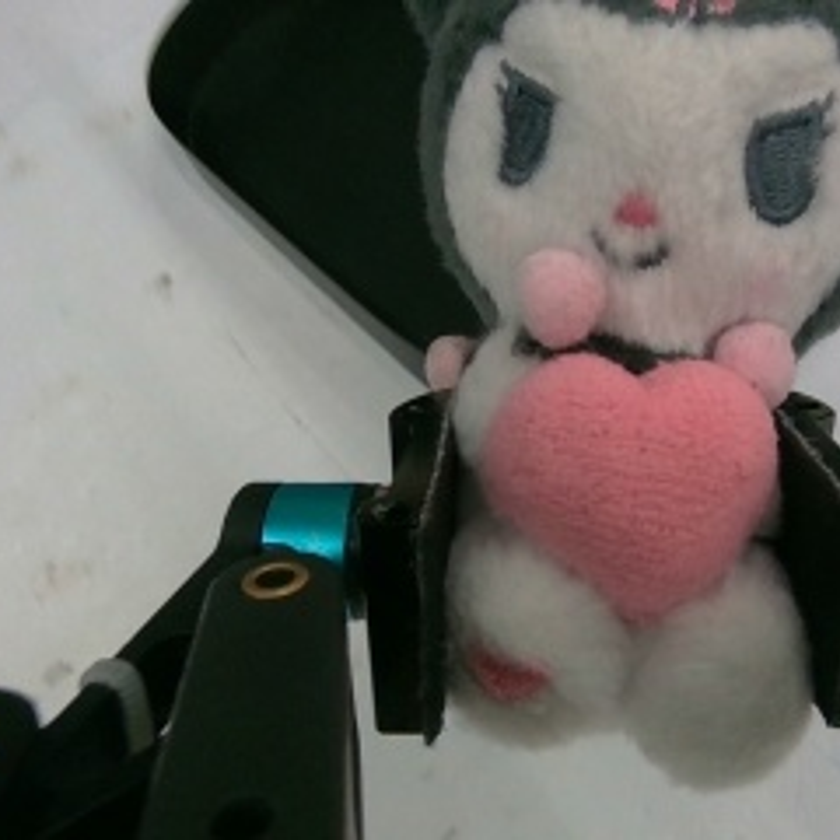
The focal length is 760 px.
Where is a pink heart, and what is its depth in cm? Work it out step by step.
Location: (631, 460)
Edge pixels: (557, 557), (715, 365)
Size in the image = √((715 - 557)² + (557 - 365)²) = 249 px
Actual size ≈ 2.0 cm
Depth = focal length × actual size / size in the image = 760 × 2.0 / 249 = 6.1 cm
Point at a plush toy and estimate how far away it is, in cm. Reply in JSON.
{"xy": [670, 141], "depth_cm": 6.1}
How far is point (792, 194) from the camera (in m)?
0.06
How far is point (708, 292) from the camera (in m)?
0.06
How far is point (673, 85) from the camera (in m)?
0.06
